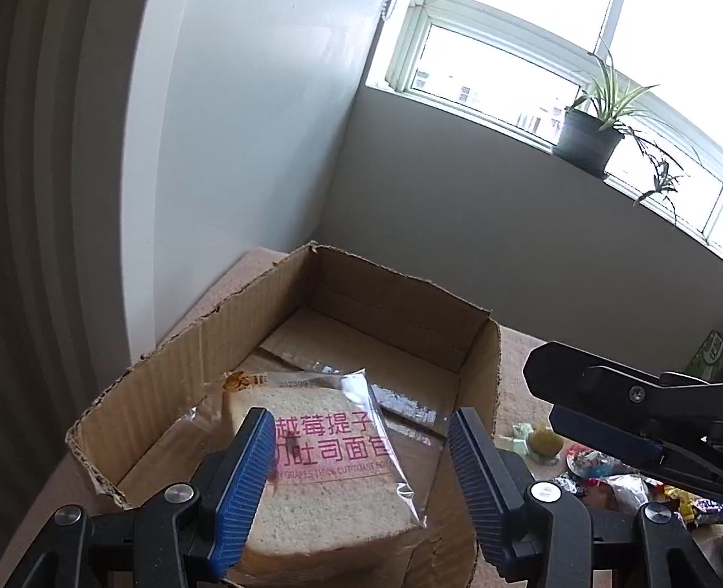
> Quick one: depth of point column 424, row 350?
The depth is 33.4cm.
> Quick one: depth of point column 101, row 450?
The depth is 14.4cm.
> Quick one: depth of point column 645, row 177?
The depth is 134.7cm.
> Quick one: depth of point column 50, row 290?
The depth is 21.5cm.
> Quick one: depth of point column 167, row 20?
The depth is 14.5cm.
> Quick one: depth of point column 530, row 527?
The depth is 6.7cm.
